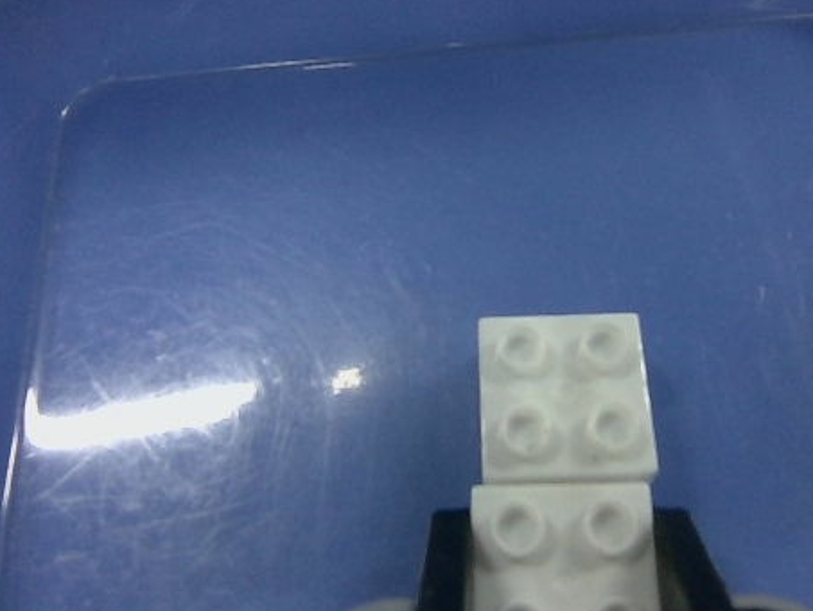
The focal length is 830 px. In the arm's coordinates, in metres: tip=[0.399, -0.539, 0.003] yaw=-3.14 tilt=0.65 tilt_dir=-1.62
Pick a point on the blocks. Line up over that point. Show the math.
Blocks: at (564, 531)
Going straight down, the gripper lands at: (560, 561)
Offset right in the picture ≈ -0.001 m
Offset up in the picture ≈ 0.001 m
Picture right, in the arm's axes = (cos(yaw), sin(yaw)) = (cos(-3.14), sin(-3.14)) = (-1.000, -0.002)
Picture up, in the arm's axes = (-sin(yaw), cos(yaw)) = (0.002, -1.000)
Move = offset right × picture right + offset up × picture up = -0.001 × (-1.000, -0.002) + 0.001 × (0.002, -1.000) = (0.001, -0.001) m
New position = tip + move = (0.399, -0.539) + (0.001, -0.001) = (0.400, -0.540) m
Distance to move = √(0.001² + (-0.001)²) = 0.001 m
Already lined up (within 0.02 m)? 0.001 < 0.02, so yes
